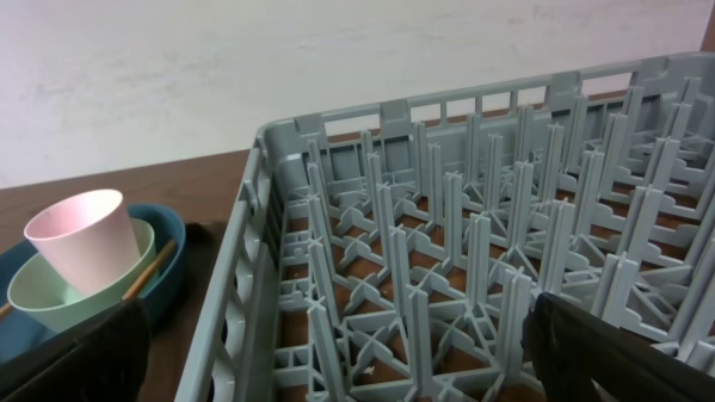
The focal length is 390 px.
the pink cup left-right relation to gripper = Left.
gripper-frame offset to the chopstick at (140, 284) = 15.7 cm left / 13.1 cm down / 18.0 cm forward.
